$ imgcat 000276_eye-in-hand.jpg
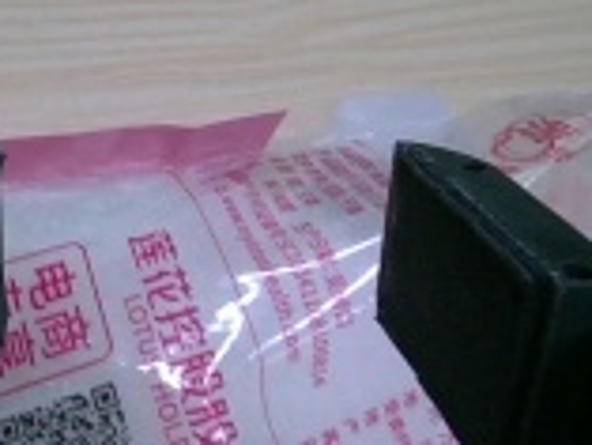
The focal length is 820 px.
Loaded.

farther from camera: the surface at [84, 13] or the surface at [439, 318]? surface at [84, 13]
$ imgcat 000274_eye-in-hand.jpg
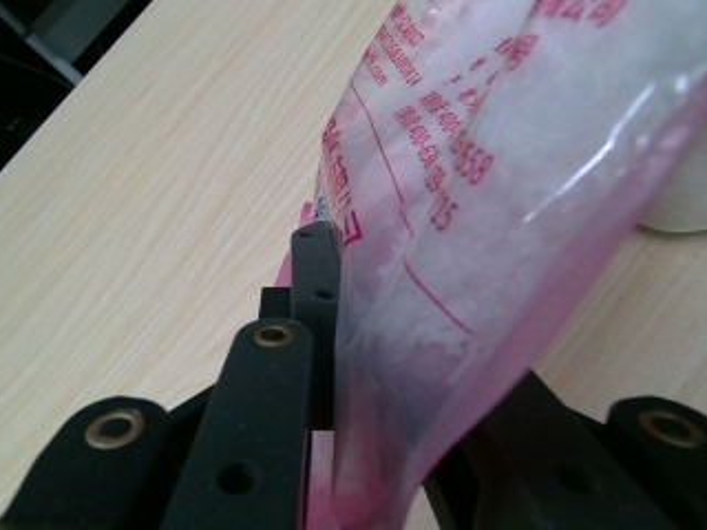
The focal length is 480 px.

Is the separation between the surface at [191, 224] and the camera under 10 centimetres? no
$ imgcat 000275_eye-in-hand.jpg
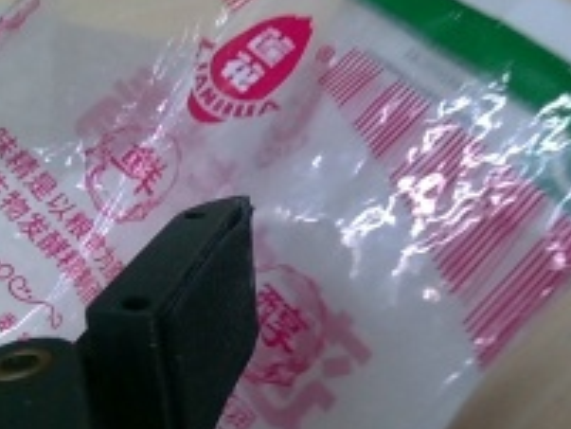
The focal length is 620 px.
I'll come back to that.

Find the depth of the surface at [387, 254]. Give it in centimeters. 10.3
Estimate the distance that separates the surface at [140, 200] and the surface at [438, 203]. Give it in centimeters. 5.6
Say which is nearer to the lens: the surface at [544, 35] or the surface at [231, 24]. surface at [544, 35]
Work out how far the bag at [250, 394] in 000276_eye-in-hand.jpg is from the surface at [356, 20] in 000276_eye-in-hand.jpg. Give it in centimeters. 15.6
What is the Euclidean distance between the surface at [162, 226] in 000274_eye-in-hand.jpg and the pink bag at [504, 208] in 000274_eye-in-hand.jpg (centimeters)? 26.1
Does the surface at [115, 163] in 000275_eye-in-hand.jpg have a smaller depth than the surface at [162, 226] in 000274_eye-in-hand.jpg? yes
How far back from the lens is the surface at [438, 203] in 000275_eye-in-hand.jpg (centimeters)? 10.2
